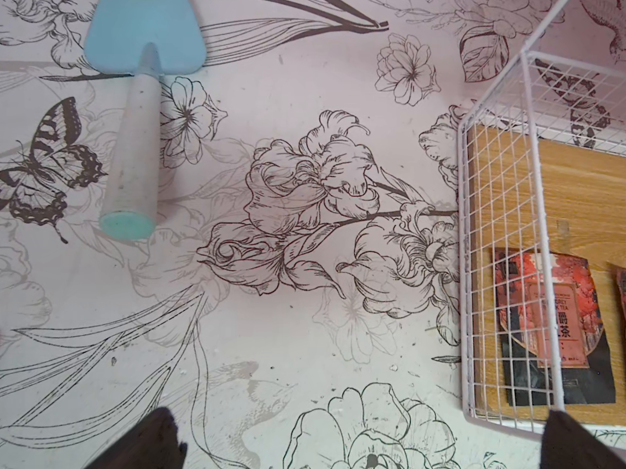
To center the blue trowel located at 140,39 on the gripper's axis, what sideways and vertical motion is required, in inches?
left 5.8 inches, then up 3.0 inches
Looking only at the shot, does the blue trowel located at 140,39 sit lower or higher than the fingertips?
higher
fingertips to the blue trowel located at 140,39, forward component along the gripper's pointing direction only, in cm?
21.0 centimeters
